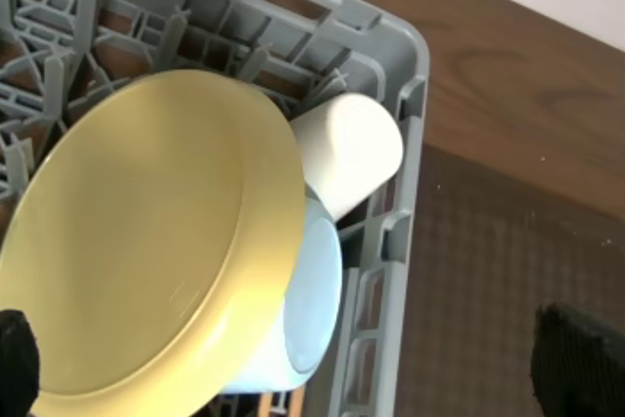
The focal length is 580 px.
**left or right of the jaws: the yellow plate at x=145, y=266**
left

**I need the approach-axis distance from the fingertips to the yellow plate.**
approx. 0.122 m

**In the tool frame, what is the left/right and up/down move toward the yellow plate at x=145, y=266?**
left 0.055 m, down 0.085 m

